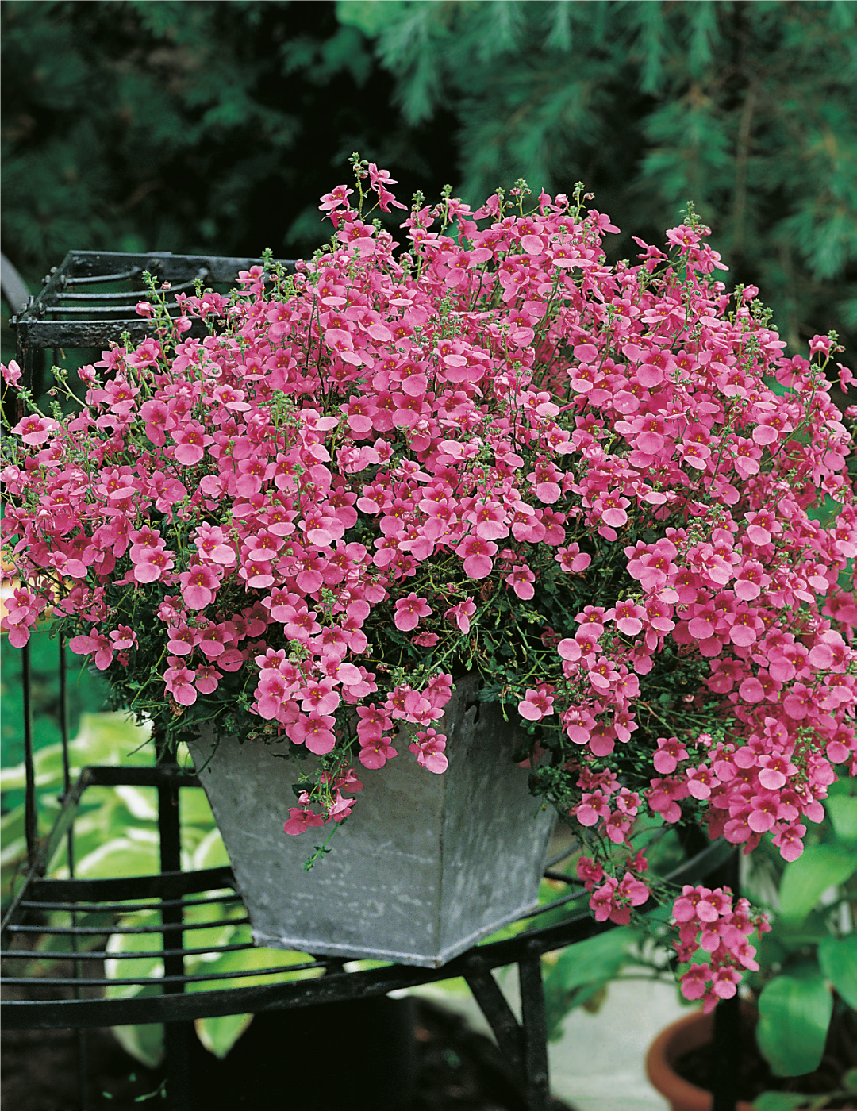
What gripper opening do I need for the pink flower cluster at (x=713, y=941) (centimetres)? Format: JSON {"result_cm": 5.2}
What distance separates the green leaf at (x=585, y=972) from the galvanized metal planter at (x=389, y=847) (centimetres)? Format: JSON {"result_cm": 58.6}
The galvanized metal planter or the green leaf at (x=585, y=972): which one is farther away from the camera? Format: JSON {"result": "green leaf"}
